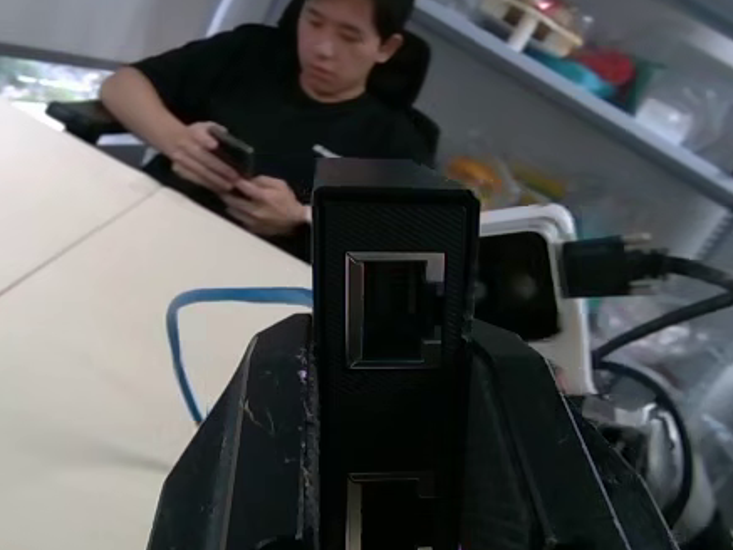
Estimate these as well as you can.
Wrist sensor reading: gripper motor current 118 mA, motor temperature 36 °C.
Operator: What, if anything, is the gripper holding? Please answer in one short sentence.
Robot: The gripper is holding a black box-shaped device with rectangular ports.
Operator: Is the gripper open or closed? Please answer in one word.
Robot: Closed
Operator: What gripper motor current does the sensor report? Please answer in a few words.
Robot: 118 mA
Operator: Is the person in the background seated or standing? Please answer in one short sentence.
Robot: The person is seated in a chair.
Operator: Check: the box seen at <391, 386> nearer than 40 millimetres to camera? Answer in JSON.
Robot: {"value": false}
